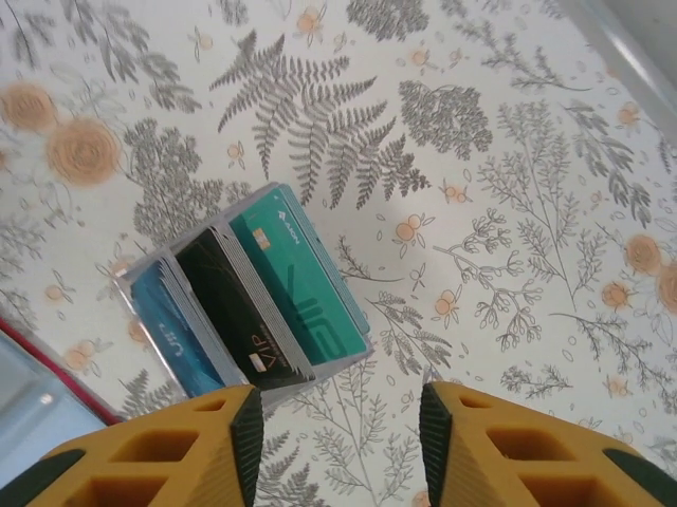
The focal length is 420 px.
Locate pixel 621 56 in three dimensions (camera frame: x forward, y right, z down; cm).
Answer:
(31.3, 21.4, -14.9)

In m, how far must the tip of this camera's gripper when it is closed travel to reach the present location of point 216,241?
0.137

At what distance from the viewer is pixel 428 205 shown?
289mm

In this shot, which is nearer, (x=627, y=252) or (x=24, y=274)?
(x=24, y=274)

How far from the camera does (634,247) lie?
31.1 centimetres

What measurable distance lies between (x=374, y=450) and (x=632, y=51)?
354mm

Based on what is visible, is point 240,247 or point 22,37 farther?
point 22,37

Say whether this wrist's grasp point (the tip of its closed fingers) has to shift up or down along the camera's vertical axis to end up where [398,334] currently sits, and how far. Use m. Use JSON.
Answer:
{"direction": "down", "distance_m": 0.021}

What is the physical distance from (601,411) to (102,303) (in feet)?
1.163

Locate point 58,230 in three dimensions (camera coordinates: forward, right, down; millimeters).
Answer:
(255, -174, -14)

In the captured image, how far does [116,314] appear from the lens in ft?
0.849

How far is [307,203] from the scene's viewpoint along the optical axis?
0.909ft

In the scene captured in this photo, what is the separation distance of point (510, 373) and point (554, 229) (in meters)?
0.109

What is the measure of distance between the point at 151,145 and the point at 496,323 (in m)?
0.261

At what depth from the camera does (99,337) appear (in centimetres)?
25.7

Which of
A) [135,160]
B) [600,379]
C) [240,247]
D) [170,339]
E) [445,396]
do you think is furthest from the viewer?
[600,379]

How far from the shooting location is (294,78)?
0.278m

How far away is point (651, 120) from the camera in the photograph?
31.6cm

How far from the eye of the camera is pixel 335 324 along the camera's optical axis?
0.214m

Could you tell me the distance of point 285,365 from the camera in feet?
0.704

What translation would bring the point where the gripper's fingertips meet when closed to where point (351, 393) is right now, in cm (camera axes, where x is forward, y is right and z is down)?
(18.5, 0.7, 6.0)

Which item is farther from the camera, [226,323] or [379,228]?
[379,228]

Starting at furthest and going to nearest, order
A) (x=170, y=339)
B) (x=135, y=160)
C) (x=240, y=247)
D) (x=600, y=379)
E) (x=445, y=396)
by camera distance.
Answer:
(x=600, y=379)
(x=135, y=160)
(x=170, y=339)
(x=240, y=247)
(x=445, y=396)

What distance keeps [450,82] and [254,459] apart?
28.1 centimetres

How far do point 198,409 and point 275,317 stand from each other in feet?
0.441

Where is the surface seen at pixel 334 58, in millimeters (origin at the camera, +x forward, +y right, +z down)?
(282, -3, -132)

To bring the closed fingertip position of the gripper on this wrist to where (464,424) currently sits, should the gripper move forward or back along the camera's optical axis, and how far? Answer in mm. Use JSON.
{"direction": "back", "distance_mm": 22}
